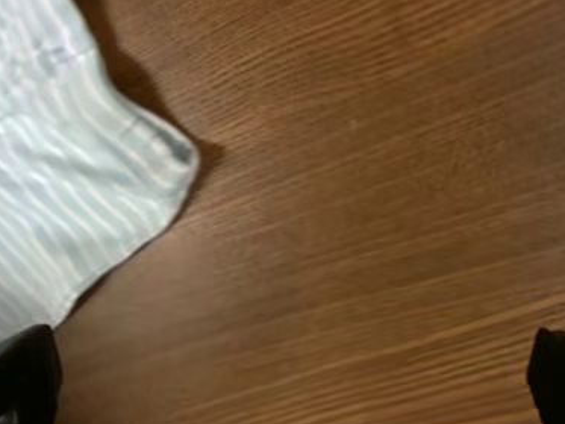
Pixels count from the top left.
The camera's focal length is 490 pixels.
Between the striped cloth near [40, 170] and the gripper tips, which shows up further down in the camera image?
The gripper tips.
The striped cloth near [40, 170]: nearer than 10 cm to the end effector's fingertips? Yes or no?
No.
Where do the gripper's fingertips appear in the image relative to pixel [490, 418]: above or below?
Above.
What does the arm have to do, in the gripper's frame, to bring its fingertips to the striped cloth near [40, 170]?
Left 14.5 cm, then down 3.8 cm, then forward 16.7 cm.
